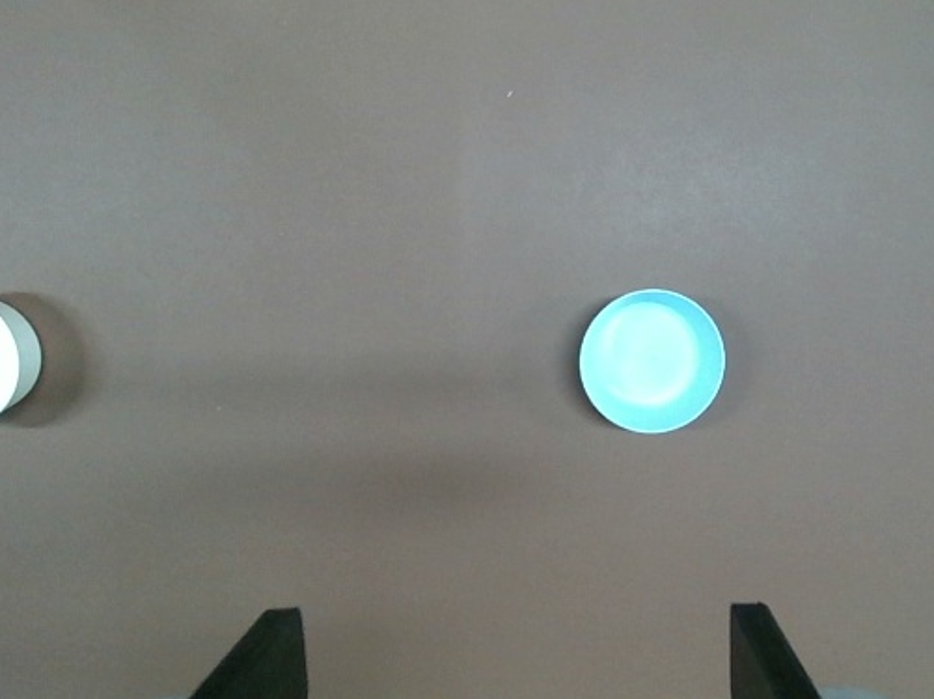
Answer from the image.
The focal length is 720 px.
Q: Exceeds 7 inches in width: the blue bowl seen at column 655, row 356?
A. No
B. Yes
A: A. No
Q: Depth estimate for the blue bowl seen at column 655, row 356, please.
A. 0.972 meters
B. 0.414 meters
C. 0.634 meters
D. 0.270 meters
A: C. 0.634 meters
